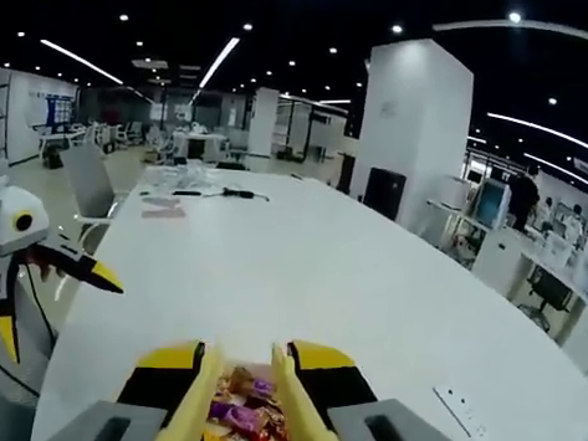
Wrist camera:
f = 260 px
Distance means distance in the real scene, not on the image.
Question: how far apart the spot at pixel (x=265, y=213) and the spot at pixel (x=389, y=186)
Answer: 206.2 cm

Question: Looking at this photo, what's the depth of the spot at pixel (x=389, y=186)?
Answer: 267.9 cm

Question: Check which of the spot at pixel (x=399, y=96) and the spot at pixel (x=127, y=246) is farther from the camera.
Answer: The spot at pixel (x=399, y=96)

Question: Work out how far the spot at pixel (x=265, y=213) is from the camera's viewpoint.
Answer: 99.5 cm

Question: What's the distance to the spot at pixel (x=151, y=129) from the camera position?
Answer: 547.5 cm

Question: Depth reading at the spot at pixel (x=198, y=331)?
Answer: 37.3 cm

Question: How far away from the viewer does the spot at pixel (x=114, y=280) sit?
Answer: 26.2 cm

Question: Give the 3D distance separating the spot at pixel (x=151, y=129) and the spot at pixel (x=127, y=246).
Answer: 622.4 cm

